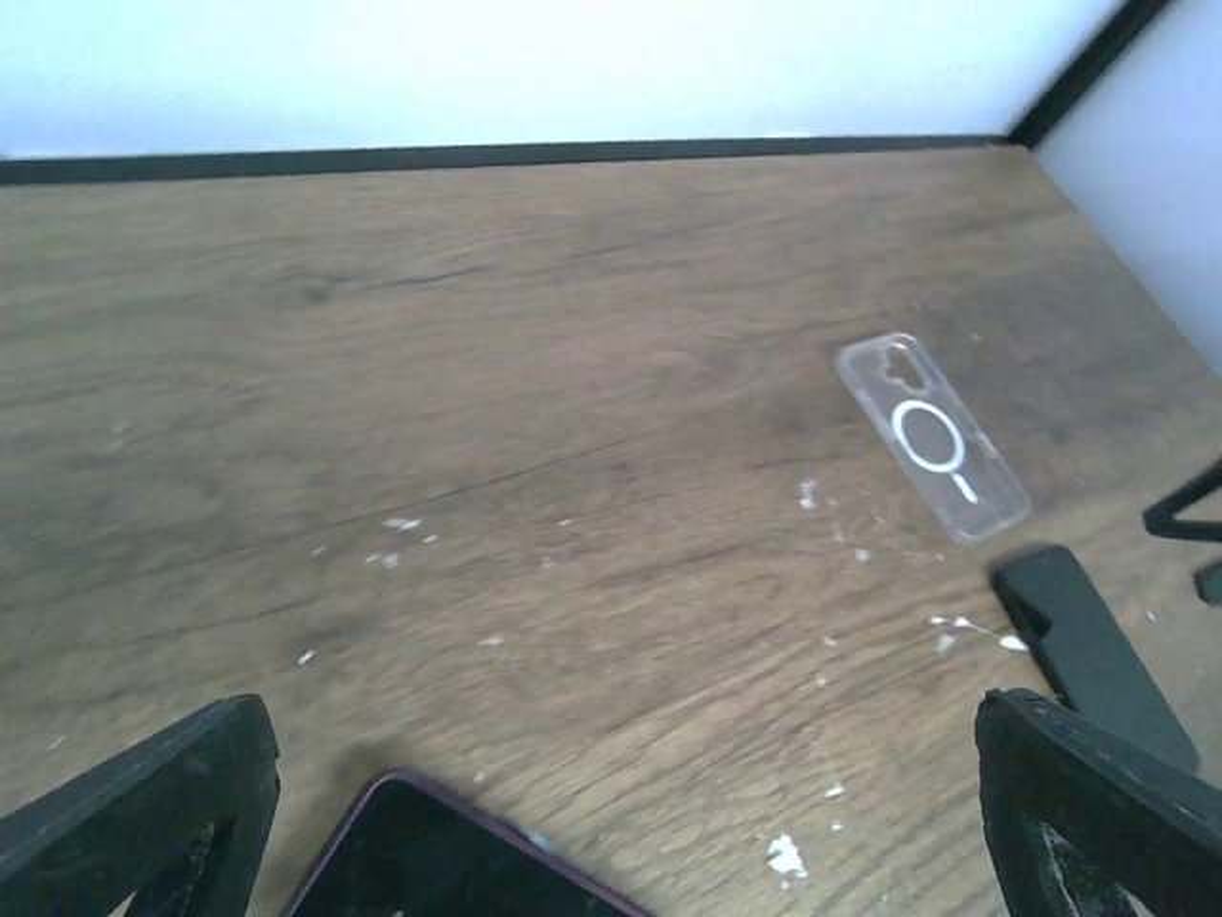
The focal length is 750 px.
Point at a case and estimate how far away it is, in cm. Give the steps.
Location: (932, 436)
Edge pixels: (869, 339), (999, 530)
Span in the image = sqrt((999 - 869)^2 + (530 - 339)^2) = 231 px
Real span: about 15.5 cm
Depth = focal length * real span / span in the image = 750 * 15.5 / 231 = 50.3 cm
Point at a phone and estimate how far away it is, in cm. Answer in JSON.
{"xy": [1093, 650], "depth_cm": 45.0}
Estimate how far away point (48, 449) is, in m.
0.325
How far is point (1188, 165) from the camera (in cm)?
70.6
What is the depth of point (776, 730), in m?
0.369
